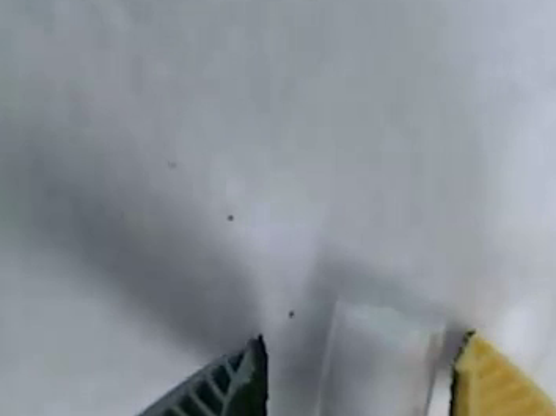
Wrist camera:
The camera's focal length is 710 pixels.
**Find the depth of pixel (274, 215). Answer in mm. Digits only.**
115

**Is the camera more than 200 millimeters away from pixel (533, 244)?**
no

**How far off is pixel (29, 275) from whoever took this picture? Answer in mm. Digits only.**
118

**What's the z-distance of pixel (371, 184) from the camera? Answer in mm. Digits only.**
114

